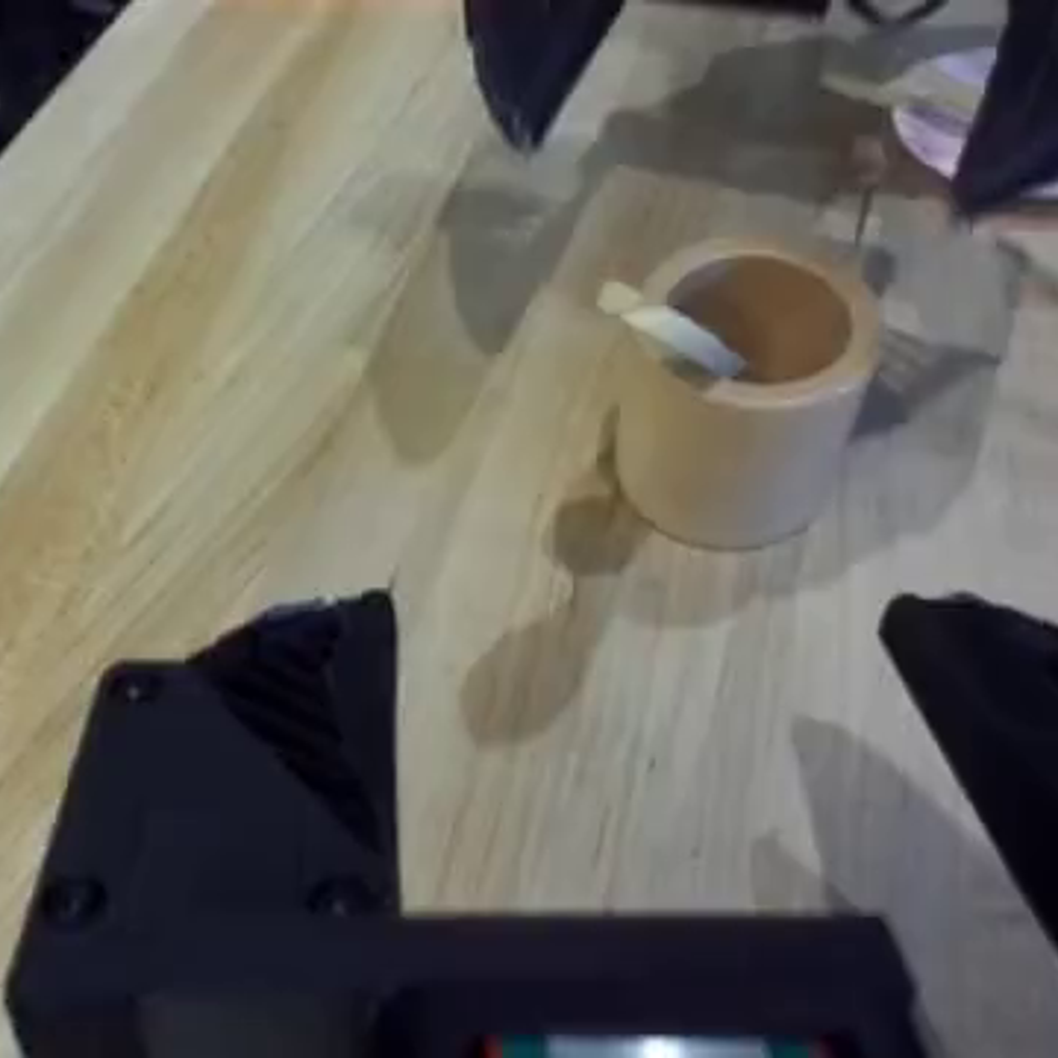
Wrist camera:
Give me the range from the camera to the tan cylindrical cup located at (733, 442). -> Roughly 25.3 cm
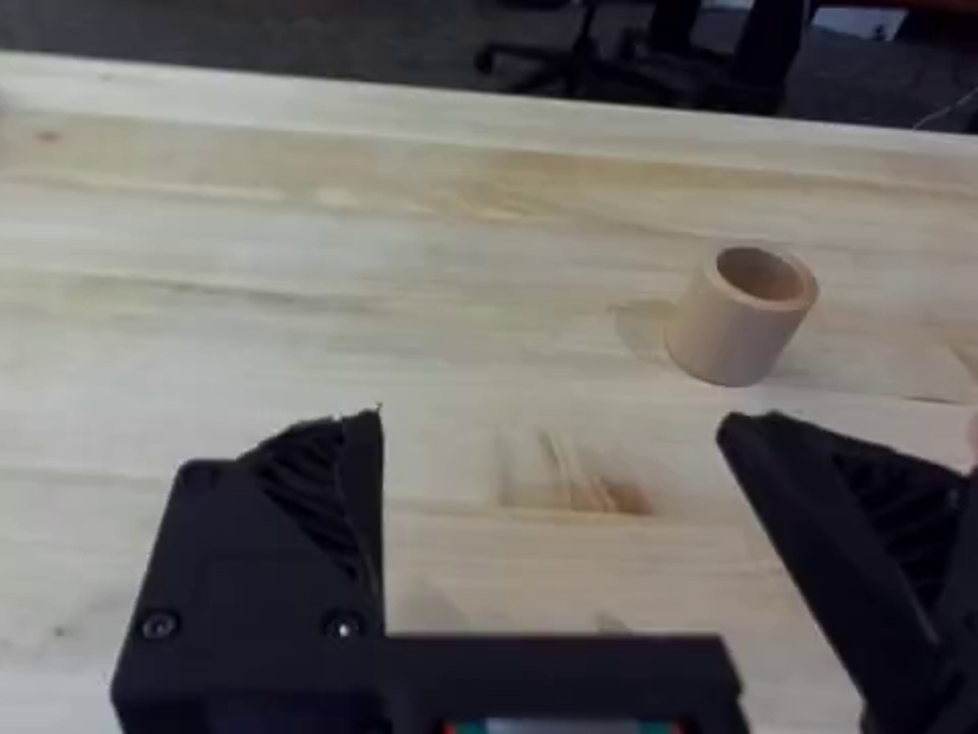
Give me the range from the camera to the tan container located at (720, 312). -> Roughly 38.0 cm
